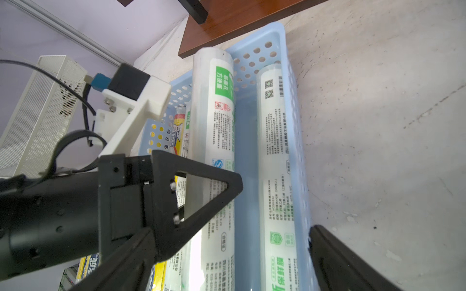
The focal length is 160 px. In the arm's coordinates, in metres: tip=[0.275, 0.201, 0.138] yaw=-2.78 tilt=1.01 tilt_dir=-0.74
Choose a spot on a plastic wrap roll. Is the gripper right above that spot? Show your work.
Plastic wrap roll: at (209, 251)
Spot straight below the gripper: (278, 228)
Gap right in the image ≈ -0.048 m
Gap up in the image ≈ -0.017 m
Image right, in the arm's axes = (cos(yaw), sin(yaw)) = (cos(-2.78), sin(-2.78)) = (-0.935, -0.354)
Image up, in the arm's axes = (-sin(yaw), cos(yaw)) = (0.354, -0.935)
Move = gap right * image right + gap up * image up = -0.048 * (-0.935, -0.354) + (-0.017) * (0.354, -0.935) = (0.039, 0.033) m
New position = tip + move = (0.275, 0.201) + (0.039, 0.033) = (0.314, 0.234) m
Length of the move = sqrt(0.039^2 + 0.033^2) = 0.051 m
Lined up (within 0.02 m)? 0.051 >= 0.02, so no
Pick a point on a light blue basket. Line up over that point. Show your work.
Light blue basket: at (253, 52)
Spot straight below the gripper: (278, 228)
Gap right in the image ≈ -0.003 m
Gap up in the image ≈ 0.188 m
Image right, in the arm's axes = (cos(yaw), sin(yaw)) = (cos(-2.78), sin(-2.78)) = (-0.935, -0.354)
Image up, in the arm's axes = (-sin(yaw), cos(yaw)) = (0.354, -0.935)
Move = gap right * image right + gap up * image up = -0.003 * (-0.935, -0.354) + 0.188 * (0.354, -0.935) = (0.069, -0.175) m
New position = tip + move = (0.275, 0.201) + (0.069, -0.175) = (0.344, 0.026) m
Length of the move = sqrt(0.069^2 + (-0.175)^2) = 0.188 m
Lined up already (within 0.02 m)? 0.188 >= 0.02, so no
